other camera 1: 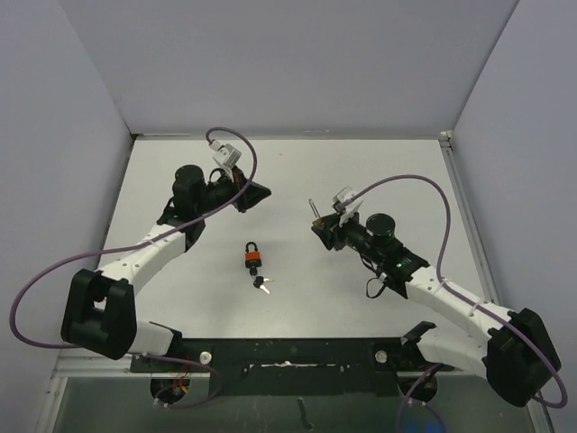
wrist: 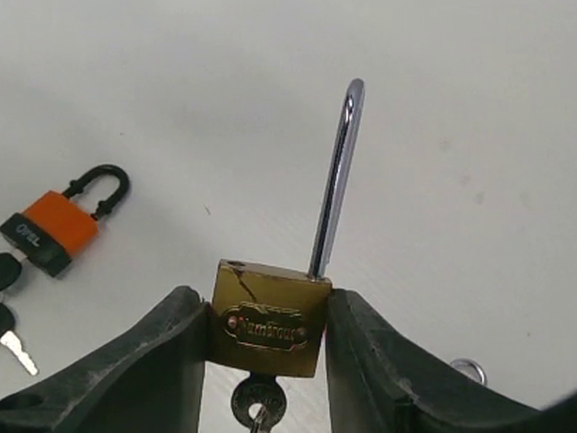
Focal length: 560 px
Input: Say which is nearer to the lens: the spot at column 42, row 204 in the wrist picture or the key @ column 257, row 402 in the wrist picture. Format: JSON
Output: {"value": "key @ column 257, row 402 in the wrist picture"}
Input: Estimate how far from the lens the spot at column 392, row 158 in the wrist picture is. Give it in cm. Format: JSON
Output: {"value_cm": 39.0}
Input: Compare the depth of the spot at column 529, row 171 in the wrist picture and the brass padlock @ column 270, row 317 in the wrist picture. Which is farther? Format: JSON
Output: {"value": "spot at column 529, row 171 in the wrist picture"}
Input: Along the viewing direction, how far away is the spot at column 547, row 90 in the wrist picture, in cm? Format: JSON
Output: {"value_cm": 42.3}
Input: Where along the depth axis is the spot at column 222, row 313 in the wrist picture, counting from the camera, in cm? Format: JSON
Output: {"value_cm": 14.0}
